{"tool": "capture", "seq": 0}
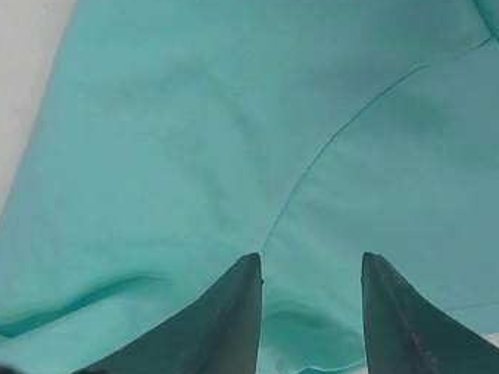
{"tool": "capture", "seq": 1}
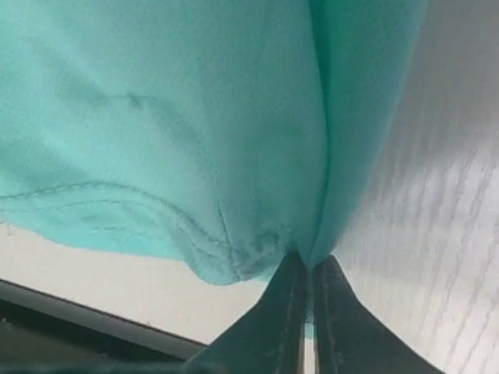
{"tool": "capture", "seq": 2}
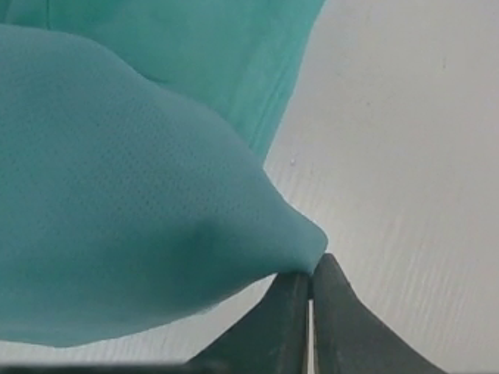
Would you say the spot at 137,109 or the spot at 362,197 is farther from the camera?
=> The spot at 362,197.
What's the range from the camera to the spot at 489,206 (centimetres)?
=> 33 centimetres.
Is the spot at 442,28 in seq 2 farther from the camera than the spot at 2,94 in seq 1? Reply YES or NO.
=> YES.
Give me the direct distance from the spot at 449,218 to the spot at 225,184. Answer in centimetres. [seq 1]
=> 6 centimetres.
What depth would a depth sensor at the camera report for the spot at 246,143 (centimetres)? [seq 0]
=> 24 centimetres.
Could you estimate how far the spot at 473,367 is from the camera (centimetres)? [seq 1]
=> 18 centimetres.
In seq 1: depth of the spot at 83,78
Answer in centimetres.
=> 14 centimetres.
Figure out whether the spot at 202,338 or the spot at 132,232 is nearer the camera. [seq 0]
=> The spot at 202,338.
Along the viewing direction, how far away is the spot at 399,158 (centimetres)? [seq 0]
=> 22 centimetres.
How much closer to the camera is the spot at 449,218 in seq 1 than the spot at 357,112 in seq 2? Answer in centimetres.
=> 17 centimetres.
